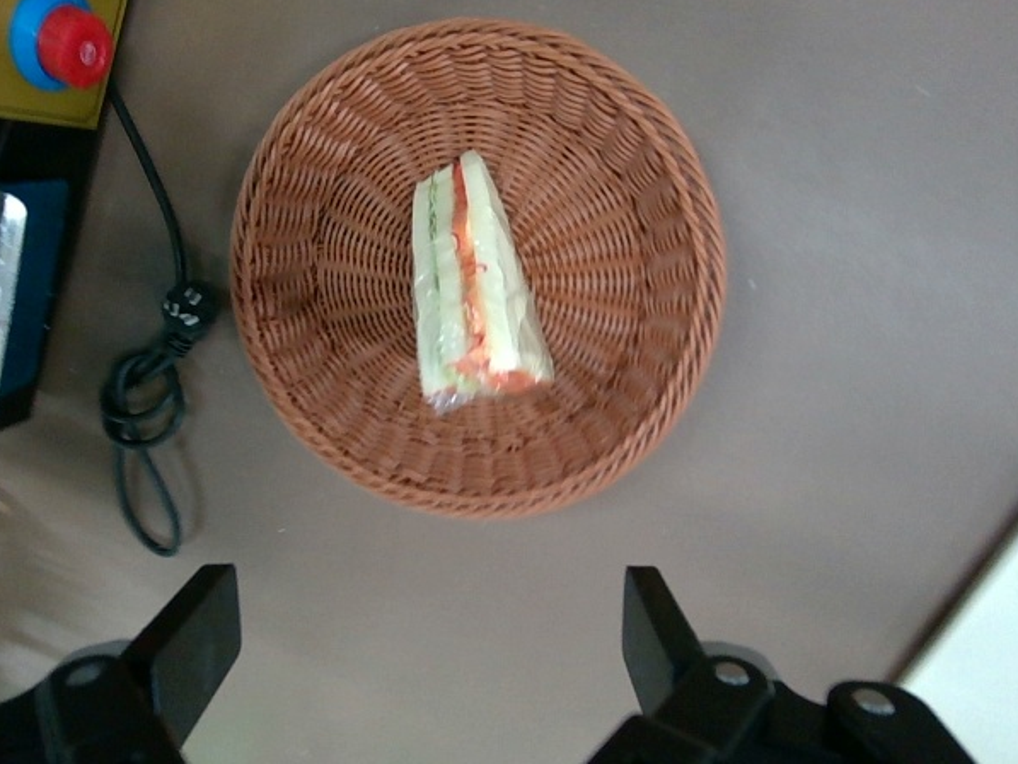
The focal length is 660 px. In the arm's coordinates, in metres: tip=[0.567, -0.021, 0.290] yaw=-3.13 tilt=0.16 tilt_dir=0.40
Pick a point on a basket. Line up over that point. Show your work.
Basket: pixel (652, 374)
Spot straight below the gripper: (511, 389)
Offset right in the picture ≈ 0.077 m
Offset up in the picture ≈ -0.009 m, ignoring height (the point only appears above the landing spot because of the viewpoint)
Picture right, in the arm's axes = (cos(yaw), sin(yaw)) = (cos(-3.13), sin(-3.13)) = (-1.000, -0.012)
Picture up, in the arm's axes = (-sin(yaw), cos(yaw)) = (0.012, -1.000)
Move = offset right × picture right + offset up × picture up = 0.077 × (-1.000, -0.012) + (-0.009) × (0.012, -1.000) = (-0.077, 0.008) m
New position = tip + move = (0.567, -0.021) + (-0.077, 0.008) = (0.490, -0.013) m
Distance to move = √((-0.077)² + 0.008²) = 0.077 m
Lined up before the move (within 0.02 m)? 0.077 ≥ 0.02, so no
